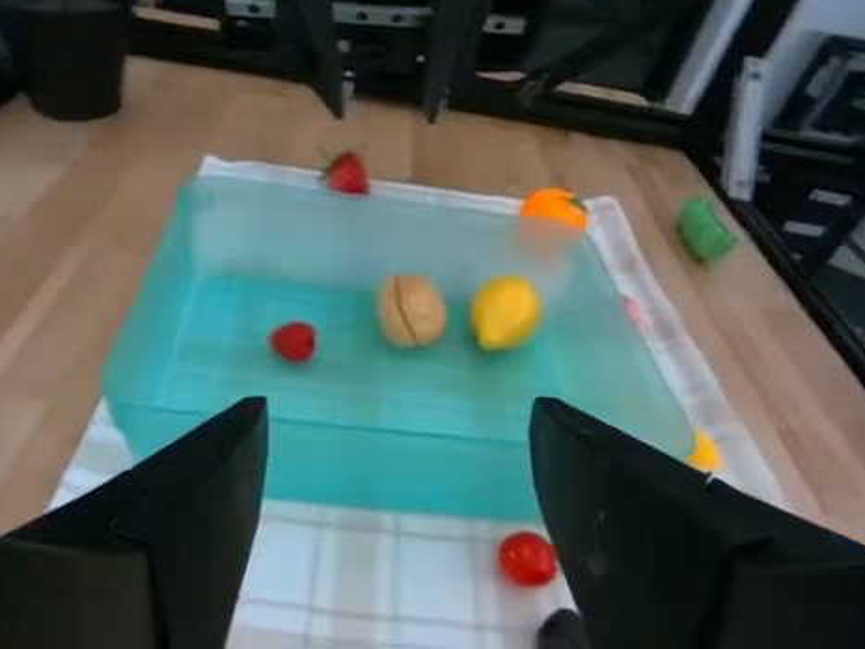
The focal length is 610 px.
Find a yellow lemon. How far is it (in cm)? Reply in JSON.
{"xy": [509, 304], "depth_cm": 36.4}
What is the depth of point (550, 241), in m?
0.392
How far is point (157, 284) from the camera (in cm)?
29.4
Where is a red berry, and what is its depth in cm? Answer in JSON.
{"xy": [524, 549], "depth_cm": 26.6}
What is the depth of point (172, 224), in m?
0.321
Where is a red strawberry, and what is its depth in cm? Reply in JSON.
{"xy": [293, 340], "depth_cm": 34.4}
